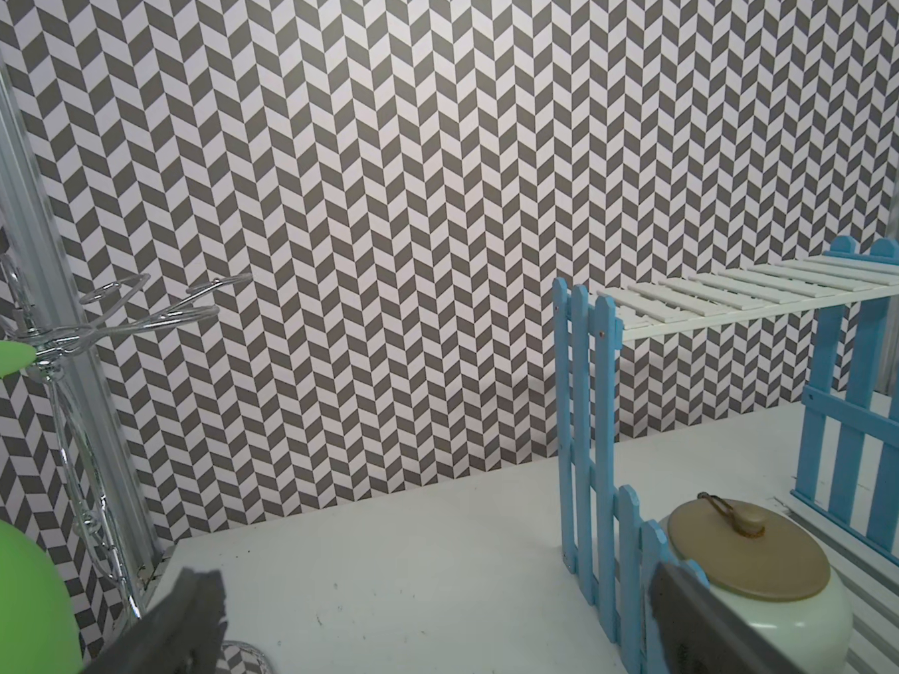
Operator: my fingertips and the lid at [754, 551]: how far apart (centimeters)?
Robot: 34.9 cm
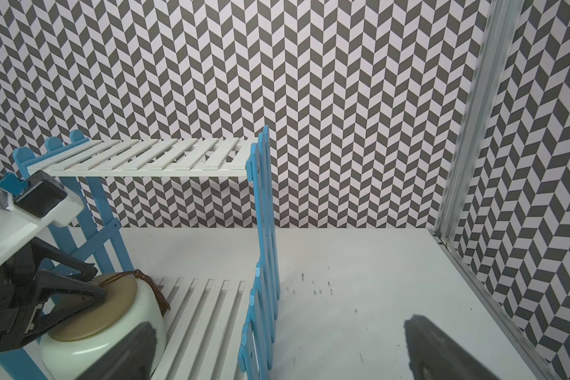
Operator: my fingertips and the tan lid: how far apart (centimeters)?
Robot: 30.7 cm
